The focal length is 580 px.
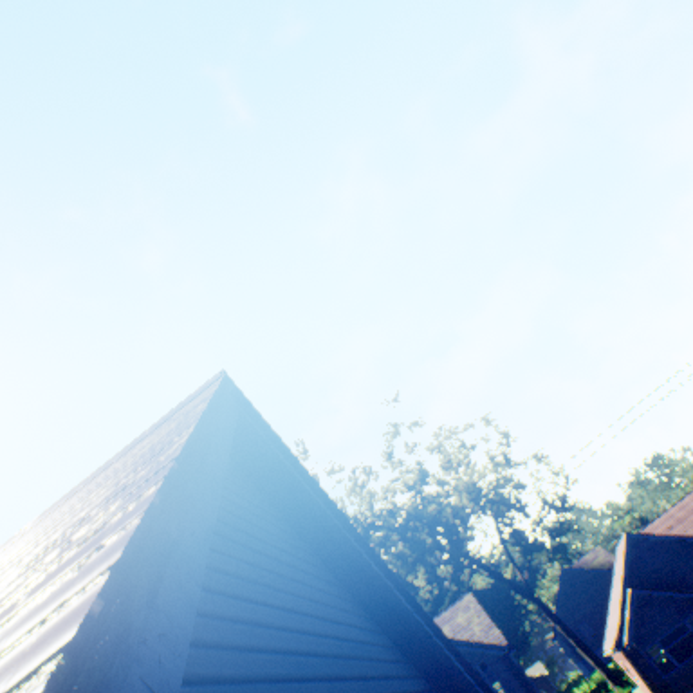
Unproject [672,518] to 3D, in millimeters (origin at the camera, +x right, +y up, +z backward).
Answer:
(22170, -12400, -44904)

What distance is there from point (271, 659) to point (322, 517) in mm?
2700

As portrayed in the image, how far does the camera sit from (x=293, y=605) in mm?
4109

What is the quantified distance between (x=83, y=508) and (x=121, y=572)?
2152mm

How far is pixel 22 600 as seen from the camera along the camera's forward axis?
167 centimetres

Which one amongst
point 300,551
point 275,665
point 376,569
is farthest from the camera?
point 376,569

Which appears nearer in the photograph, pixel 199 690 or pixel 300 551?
pixel 199 690

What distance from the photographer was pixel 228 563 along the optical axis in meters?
3.48

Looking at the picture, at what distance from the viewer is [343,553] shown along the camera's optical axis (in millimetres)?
6150

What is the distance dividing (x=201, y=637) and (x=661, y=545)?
146ft

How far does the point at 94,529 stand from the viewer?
1969 mm

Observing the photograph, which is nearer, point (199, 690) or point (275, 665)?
point (199, 690)

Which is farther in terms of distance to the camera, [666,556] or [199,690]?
[666,556]

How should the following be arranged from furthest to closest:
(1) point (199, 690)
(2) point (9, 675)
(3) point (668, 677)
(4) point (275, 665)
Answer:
(3) point (668, 677) > (4) point (275, 665) > (1) point (199, 690) > (2) point (9, 675)

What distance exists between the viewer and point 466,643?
3997cm

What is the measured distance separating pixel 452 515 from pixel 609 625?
2012 centimetres

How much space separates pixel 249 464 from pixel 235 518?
4.54ft

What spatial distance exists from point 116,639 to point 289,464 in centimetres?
473

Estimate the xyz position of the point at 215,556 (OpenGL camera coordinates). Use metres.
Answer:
(-0.81, -1.28, -3.36)

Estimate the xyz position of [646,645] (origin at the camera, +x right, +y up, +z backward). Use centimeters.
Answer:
(1706, -1781, -3727)

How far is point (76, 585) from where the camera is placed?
1.31 meters

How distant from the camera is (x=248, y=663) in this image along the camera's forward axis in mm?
2776

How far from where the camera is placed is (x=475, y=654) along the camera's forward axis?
128 feet
